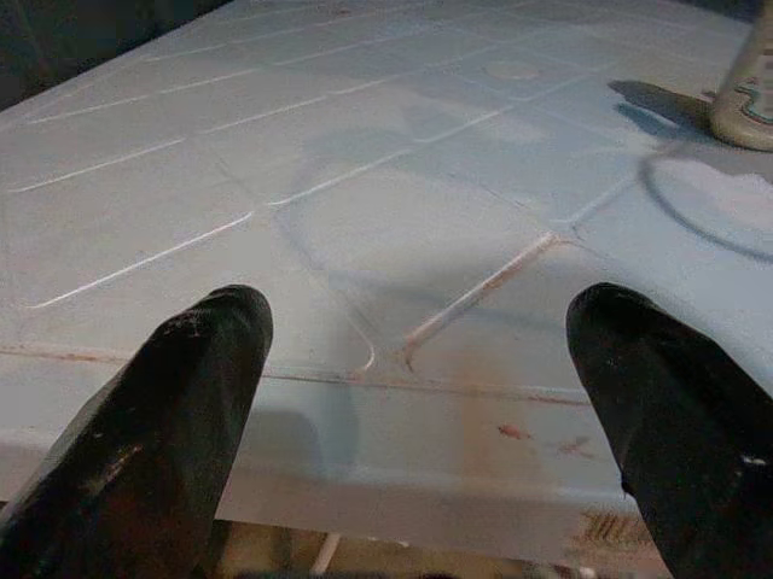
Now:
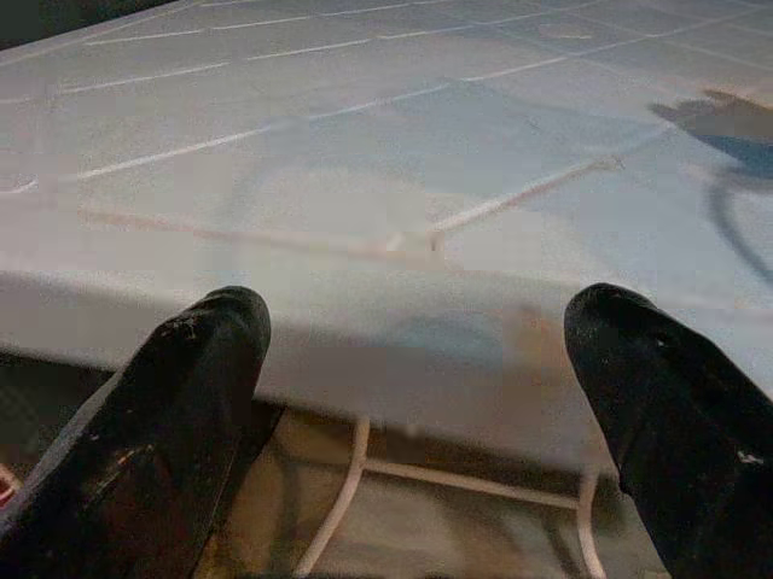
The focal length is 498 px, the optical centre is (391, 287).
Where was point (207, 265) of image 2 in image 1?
hidden
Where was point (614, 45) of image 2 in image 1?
[563, 83]
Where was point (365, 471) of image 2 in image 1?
hidden
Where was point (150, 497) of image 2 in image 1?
on the gripper
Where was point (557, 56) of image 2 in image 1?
[510, 102]
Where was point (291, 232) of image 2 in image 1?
hidden
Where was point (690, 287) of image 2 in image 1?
hidden
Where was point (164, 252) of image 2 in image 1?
hidden
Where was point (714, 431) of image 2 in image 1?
on the gripper
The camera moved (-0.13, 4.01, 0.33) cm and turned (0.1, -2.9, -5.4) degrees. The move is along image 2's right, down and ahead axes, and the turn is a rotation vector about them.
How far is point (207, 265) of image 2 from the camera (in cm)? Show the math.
Match in image 1: hidden, so can't triangulate
Estimated depth ~ 16.0 cm
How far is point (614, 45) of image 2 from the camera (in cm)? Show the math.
Match in image 1: (563, 83)
Lens distortion: small
Without the rotation = (563, 83) rotated by (-0.1, 2.9, 5.4) degrees = (611, 99)
Shift in y = 99 - 45 = 54 px
Pixels from centre = 99 - 287 = -188 px
Depth = (focal length * move down - pixels from centre * move ahead) / shift = (498 * 4.01 - (-188) * 0.33) / 54 = (1996.98 - (-62.04)) / 54 = 2059.02 / 54 = 38.1 cm
